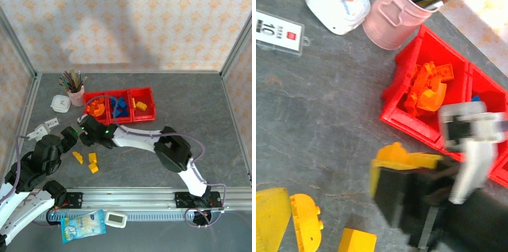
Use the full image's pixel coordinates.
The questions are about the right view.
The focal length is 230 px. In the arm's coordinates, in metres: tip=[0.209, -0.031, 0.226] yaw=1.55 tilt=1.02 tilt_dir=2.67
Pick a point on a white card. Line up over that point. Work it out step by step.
White card: pixel (266, 28)
Going straight down, the gripper lands at: (298, 209)
Gap right in the image ≈ -0.075 m
Gap up in the image ≈ 0.226 m
Image right, in the arm's axes = (cos(yaw), sin(yaw)) = (cos(1.55), sin(1.55)) = (0.021, 1.000)
Image up, in the arm's axes = (-sin(yaw), cos(yaw)) = (-1.000, 0.021)
Move = gap right × image right + gap up × image up = -0.075 × (0.021, 1.000) + 0.226 × (-1.000, 0.021) = (-0.228, -0.070) m
Target = tip + move = (0.209, -0.031) + (-0.228, -0.070) = (-0.019, -0.101) m
Length of the move = √((-0.228)² + (-0.070)²) = 0.239 m
Lined up to begin with (within 0.02 m)? 0.239 ≥ 0.02, so no
